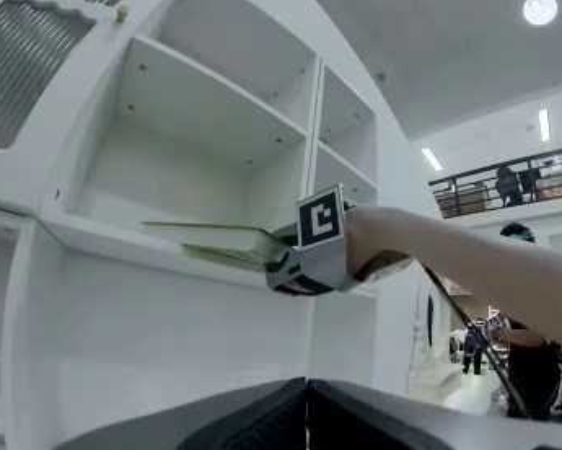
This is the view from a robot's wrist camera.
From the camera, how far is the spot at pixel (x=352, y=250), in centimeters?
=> 23 centimeters
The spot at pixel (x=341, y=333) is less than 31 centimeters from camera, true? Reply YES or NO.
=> NO
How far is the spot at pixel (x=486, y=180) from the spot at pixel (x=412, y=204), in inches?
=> 150 inches
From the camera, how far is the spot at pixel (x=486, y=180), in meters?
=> 3.79 meters
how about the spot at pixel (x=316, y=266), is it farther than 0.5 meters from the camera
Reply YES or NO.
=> NO
